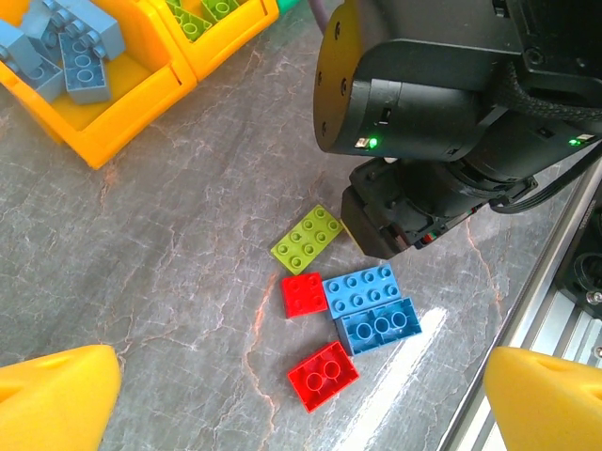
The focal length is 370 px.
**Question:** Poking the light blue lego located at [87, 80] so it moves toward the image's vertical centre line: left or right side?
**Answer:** Left

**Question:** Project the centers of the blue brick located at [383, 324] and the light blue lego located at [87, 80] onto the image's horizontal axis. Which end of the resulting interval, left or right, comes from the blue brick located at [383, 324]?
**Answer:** Right

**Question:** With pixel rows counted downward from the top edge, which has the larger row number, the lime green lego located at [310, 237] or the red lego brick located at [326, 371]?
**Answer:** The red lego brick

